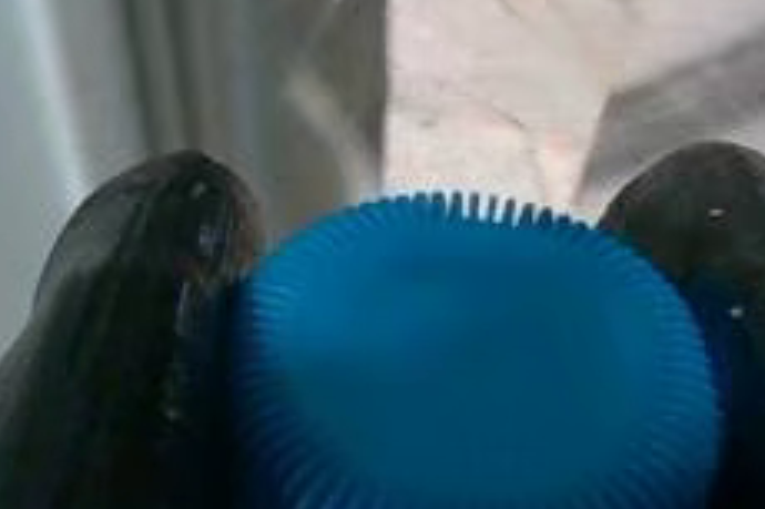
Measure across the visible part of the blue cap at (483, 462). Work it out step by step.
Physical size: about 2.6 cm
Edges: (241, 462), (713, 462)
Apparent size = 713 - 241 = 472 px
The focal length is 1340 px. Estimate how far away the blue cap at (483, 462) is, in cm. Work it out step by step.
Depth = focal length * physical size / apparent size = 1340 * 2.6 / 472 = 7.4 cm
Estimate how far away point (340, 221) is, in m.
0.086
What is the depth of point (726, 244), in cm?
8.1
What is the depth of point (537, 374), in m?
0.075
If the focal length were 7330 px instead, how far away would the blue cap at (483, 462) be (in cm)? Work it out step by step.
Depth = focal length * physical size / apparent size = 7330 * 2.6 / 472 = 40.4 cm
